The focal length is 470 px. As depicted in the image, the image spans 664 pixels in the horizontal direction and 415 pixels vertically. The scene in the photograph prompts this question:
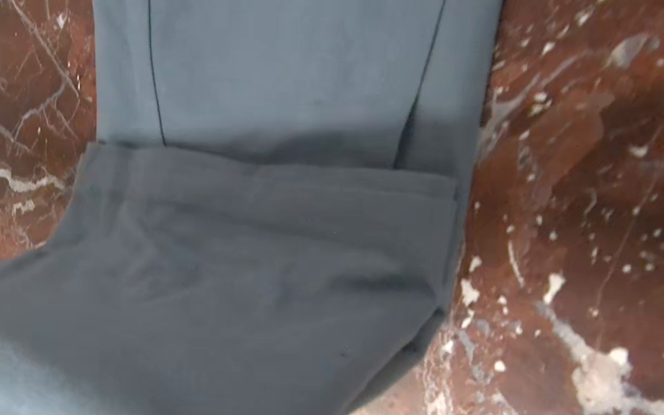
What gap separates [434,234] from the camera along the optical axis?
0.207m

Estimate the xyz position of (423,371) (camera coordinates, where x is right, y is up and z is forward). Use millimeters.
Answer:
(38, -68, 212)

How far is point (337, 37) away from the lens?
229 millimetres

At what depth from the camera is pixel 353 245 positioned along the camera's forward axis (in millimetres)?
216

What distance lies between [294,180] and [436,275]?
2.96 inches

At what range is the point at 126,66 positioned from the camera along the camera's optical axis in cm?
27.8

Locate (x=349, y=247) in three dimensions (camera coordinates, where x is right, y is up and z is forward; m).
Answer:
(0.006, -0.018, 0.216)

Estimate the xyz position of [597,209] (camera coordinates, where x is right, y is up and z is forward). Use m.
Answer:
(0.090, -0.003, 0.194)

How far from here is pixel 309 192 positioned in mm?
226

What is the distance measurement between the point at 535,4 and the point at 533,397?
138mm

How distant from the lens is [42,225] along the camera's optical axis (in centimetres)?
33.7

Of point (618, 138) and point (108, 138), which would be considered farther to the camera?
point (108, 138)

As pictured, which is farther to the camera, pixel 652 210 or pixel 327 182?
pixel 327 182

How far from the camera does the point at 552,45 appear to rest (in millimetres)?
204

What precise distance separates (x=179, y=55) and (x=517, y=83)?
16.7 cm

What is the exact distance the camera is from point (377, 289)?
20.5 cm

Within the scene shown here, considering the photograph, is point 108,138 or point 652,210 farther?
point 108,138

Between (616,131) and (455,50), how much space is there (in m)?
0.062

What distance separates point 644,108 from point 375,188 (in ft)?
0.294

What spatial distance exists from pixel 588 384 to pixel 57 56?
37.3 cm

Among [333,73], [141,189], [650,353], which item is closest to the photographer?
[650,353]

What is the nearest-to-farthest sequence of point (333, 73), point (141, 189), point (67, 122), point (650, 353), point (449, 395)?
point (650, 353), point (449, 395), point (333, 73), point (141, 189), point (67, 122)

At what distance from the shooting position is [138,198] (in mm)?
269
